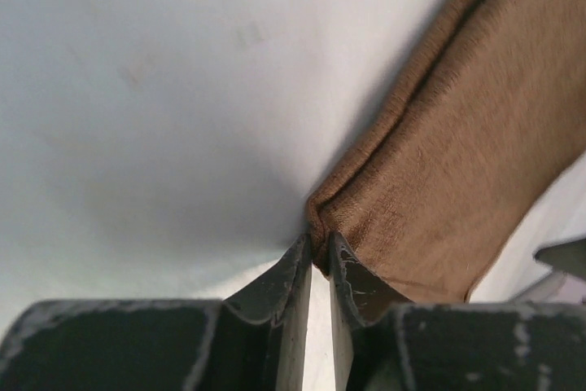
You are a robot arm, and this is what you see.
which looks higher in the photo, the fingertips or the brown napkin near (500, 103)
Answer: the brown napkin near (500, 103)
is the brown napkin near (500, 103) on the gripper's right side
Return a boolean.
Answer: true
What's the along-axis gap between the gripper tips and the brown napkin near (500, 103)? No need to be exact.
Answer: approximately 8 cm
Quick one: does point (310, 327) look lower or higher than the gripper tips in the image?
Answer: lower
